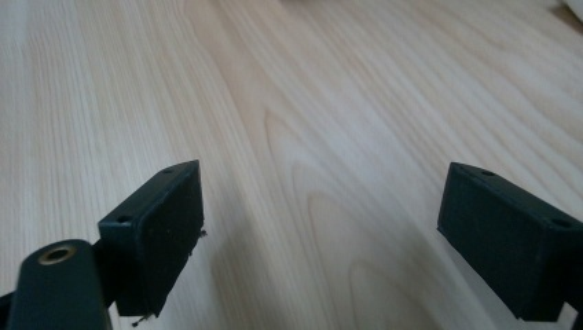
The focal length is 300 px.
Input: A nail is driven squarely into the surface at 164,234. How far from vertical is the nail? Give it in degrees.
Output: 88
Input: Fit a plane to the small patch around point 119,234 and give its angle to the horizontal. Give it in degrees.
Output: 46
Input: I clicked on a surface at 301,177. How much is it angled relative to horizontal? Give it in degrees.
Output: 0
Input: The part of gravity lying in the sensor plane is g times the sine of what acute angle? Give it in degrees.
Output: 30
